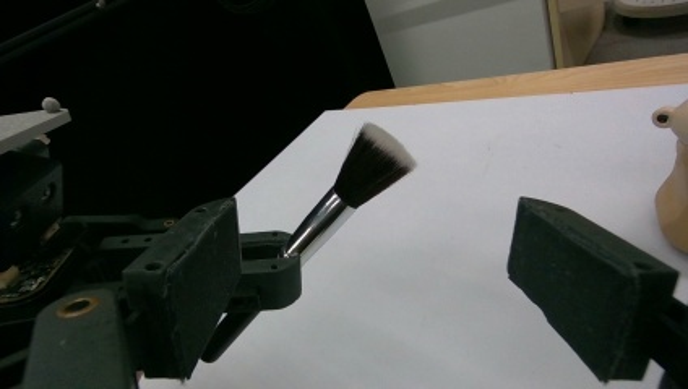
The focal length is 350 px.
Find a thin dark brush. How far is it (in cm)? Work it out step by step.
Position in the image: (378, 162)
Edge pixels: (339, 196), (395, 140)
Size in pixels = √((395 − 339)² + (196 − 140)²) = 79 px
Actual size ≈ 3.1 cm
Distance = focal length × actual size ÷ size in pixels = 350 × 3.1 ÷ 79 = 13.7 cm
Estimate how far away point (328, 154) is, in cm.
51.5
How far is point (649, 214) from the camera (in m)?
0.232
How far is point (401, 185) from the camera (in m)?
0.379
